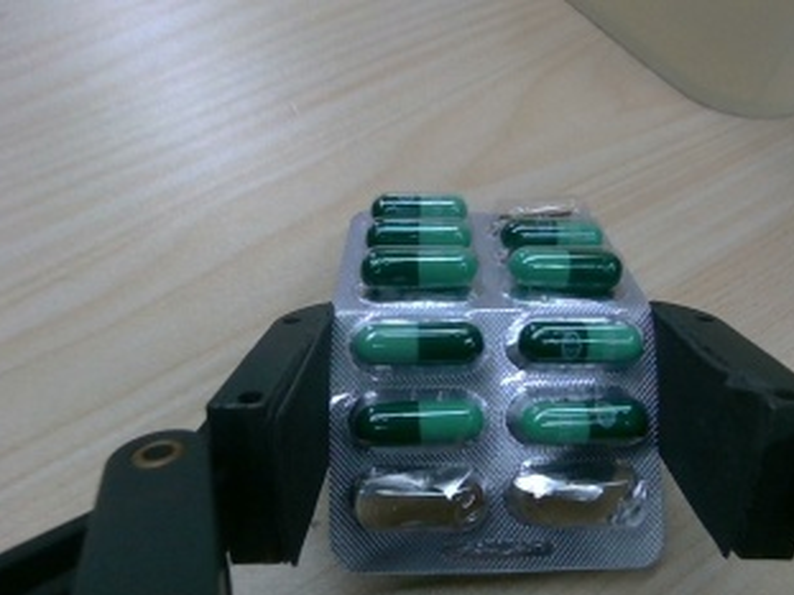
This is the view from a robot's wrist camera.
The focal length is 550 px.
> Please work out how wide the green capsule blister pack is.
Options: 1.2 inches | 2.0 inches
2.0 inches
